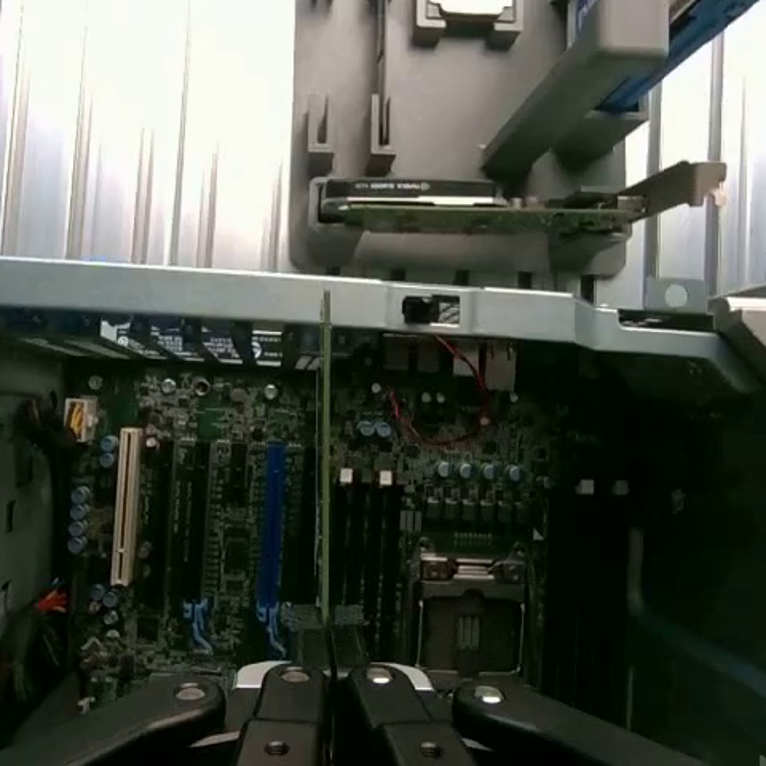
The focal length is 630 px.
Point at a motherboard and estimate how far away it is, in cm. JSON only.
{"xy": [195, 519], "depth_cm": 35.6}
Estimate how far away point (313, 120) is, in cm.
36.5
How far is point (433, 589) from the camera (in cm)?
35.0
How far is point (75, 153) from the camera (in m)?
0.380
